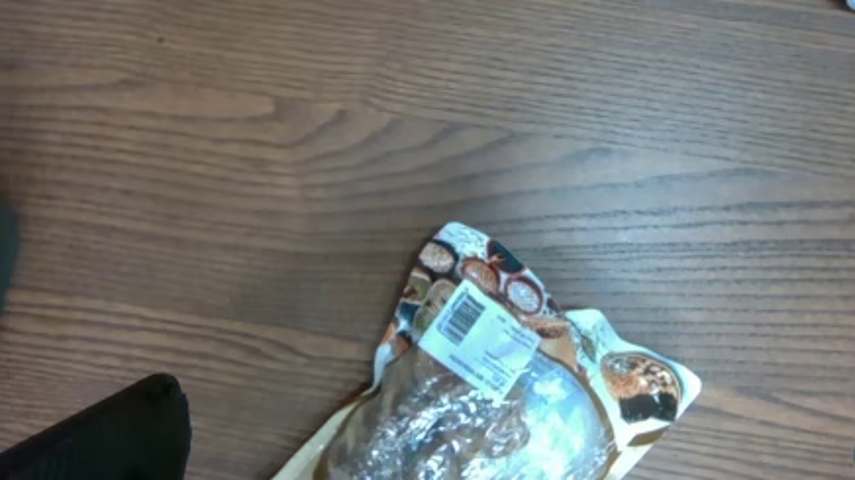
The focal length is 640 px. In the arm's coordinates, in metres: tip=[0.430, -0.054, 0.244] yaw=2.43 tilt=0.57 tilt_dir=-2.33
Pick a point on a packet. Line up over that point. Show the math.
Packet: at (514, 410)
Spot straight below the gripper: (498, 306)
Gap right in the image ~ 0.010 m
Gap up in the image ~ -0.050 m
Image right, in the arm's axes = (cos(yaw), sin(yaw)) = (cos(2.43), sin(2.43)) = (-0.757, 0.653)
Image up, in the arm's axes = (-sin(yaw), cos(yaw)) = (-0.653, -0.757)
Move = gap right * image right + gap up * image up = 0.010 * (-0.757, 0.653) + (-0.050) * (-0.653, -0.757) = (0.025, 0.044) m
Goal = tip + move = (0.430, -0.054) + (0.025, 0.044) = (0.455, -0.010) m
Distance to move = sqrt(0.025**2 + 0.044**2) = 0.051 m
Lined up already (within 0.02 m)? 0.051 >= 0.02, so no
